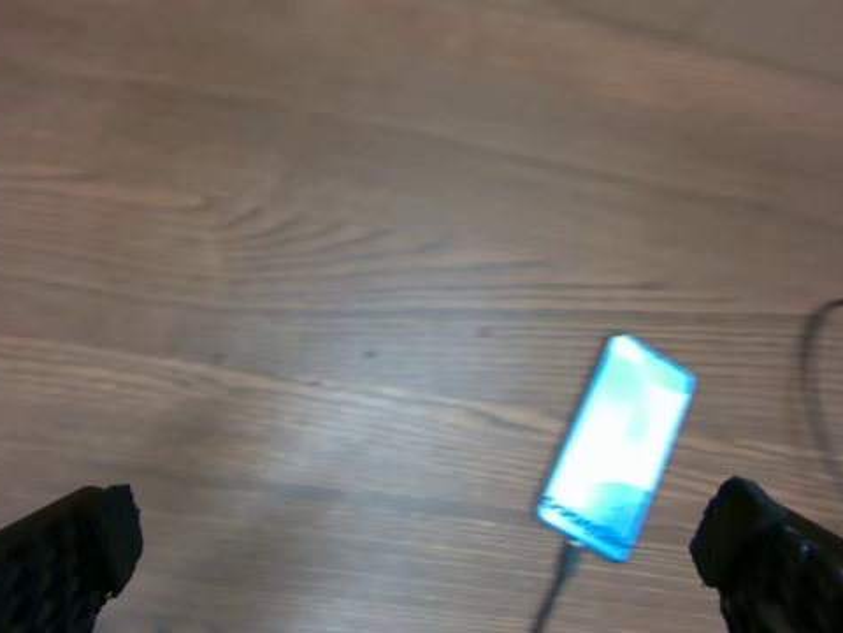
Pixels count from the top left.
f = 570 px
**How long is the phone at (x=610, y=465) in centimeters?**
15.9

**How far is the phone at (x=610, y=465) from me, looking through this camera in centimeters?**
41.9

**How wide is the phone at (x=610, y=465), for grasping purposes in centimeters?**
7.8

